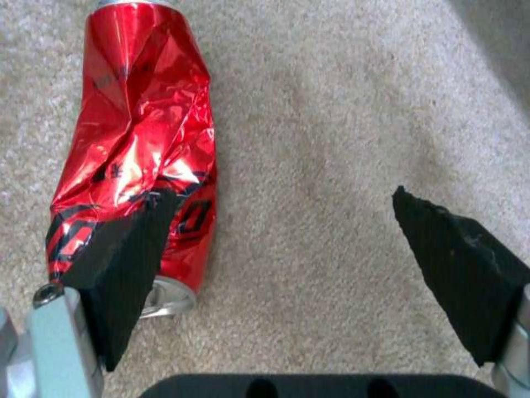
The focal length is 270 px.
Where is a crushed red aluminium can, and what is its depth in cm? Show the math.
Location: (144, 140)
Endpoints: (72, 144), (215, 172)
Apparent size = √((215 - 72)² + (172 - 144)²) = 146 px
True size ≈ 7.8 cm
Depth = focal length × true size / apparent size = 270 × 7.8 / 146 = 14.4 cm
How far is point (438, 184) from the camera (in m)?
0.227
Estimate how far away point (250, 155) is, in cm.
19.3
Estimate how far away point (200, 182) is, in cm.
15.2
